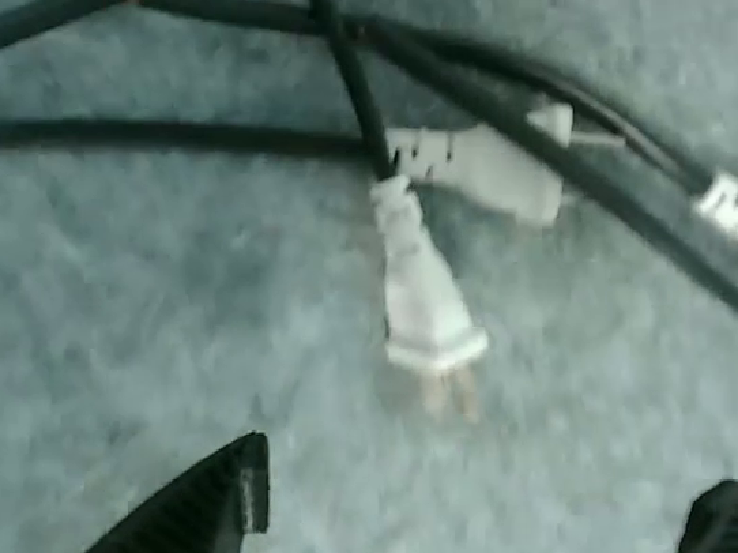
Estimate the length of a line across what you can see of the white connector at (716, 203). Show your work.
Physical span ≈ 1.2 cm
Opposite edges: (716, 175), (716, 228)
Span in pixels = 228 - 175 = 53 px
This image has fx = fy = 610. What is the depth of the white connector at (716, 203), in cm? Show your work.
Depth = focal length × physical span / span in pixels = 610 × 1.2 / 53 = 13.8 cm
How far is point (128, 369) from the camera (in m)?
0.140
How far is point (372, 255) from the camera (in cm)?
14.0
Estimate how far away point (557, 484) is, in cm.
16.0
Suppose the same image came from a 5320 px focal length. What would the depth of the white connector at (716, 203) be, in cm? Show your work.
Depth = focal length × physical span / span in pixels = 5320 × 1.2 / 53 = 120.5 cm
